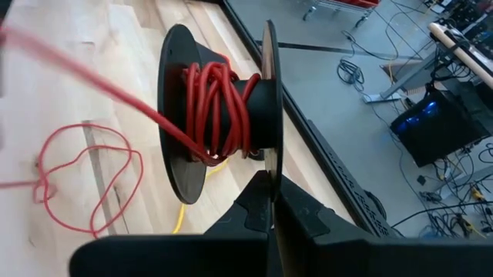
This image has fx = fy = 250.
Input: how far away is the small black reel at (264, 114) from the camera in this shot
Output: 9.9 centimetres
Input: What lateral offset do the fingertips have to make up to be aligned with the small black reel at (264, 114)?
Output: left: 0.4 centimetres
